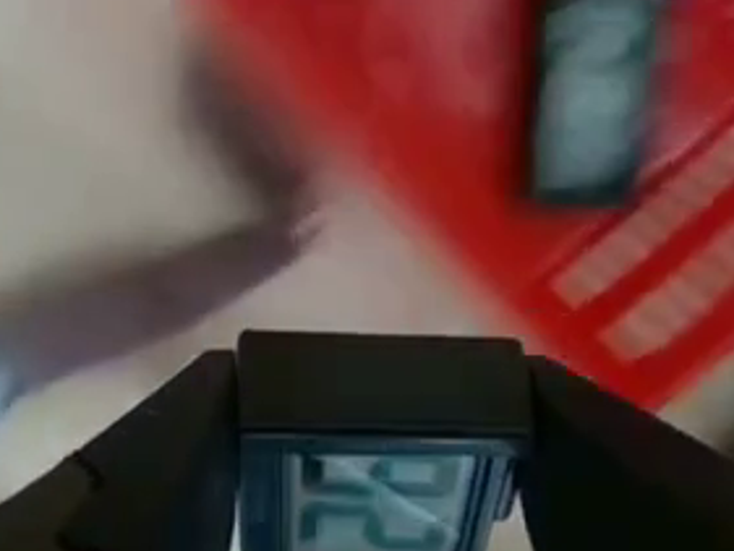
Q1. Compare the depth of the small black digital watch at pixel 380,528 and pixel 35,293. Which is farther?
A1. pixel 35,293

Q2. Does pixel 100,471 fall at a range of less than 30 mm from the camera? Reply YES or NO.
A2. NO.

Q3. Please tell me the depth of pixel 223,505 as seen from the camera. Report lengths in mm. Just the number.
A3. 89

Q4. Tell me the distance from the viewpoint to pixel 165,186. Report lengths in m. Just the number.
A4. 0.22

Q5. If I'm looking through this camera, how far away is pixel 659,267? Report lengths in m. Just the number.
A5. 0.23

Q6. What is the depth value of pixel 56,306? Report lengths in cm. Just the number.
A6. 22

